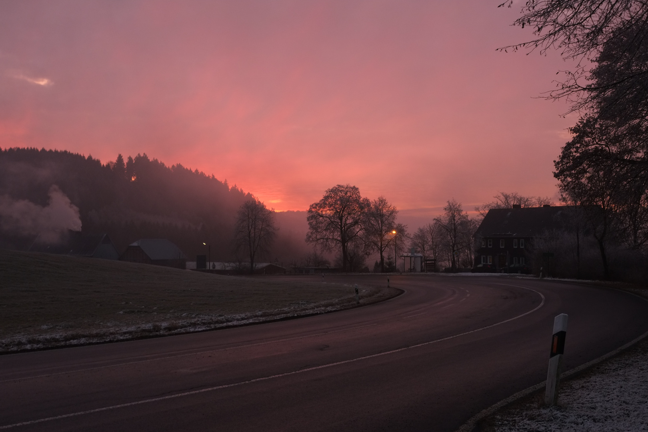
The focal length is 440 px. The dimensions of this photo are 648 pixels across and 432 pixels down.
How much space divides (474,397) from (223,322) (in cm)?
1135

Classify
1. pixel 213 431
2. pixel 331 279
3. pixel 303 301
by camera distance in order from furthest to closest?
pixel 331 279
pixel 303 301
pixel 213 431

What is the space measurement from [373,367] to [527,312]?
36.1 ft

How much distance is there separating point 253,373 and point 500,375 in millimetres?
4653

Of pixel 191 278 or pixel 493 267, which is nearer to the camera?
pixel 191 278

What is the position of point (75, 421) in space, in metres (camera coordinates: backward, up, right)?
(-6.00, -2.82, -3.40)

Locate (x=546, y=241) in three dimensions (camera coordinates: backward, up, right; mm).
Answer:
(-53312, -3045, 27068)

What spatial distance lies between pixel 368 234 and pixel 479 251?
22.6 m

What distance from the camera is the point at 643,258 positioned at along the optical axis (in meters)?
34.8

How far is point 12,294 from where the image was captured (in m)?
23.1

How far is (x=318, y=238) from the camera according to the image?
230 feet

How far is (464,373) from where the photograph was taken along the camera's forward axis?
326 inches

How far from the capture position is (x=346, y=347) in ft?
35.7

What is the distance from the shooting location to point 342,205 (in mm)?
69688

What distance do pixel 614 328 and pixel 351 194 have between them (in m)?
57.8

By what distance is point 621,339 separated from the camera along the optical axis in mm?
11359

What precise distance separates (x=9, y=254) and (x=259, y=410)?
4363cm

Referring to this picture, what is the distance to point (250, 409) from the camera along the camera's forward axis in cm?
636

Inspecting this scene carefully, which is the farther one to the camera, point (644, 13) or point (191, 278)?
point (191, 278)

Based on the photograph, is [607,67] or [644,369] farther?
[607,67]

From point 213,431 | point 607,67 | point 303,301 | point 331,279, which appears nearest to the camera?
point 213,431

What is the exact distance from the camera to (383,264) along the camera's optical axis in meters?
70.4

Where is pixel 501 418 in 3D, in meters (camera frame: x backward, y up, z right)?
(-5.73, -2.65, 2.32)
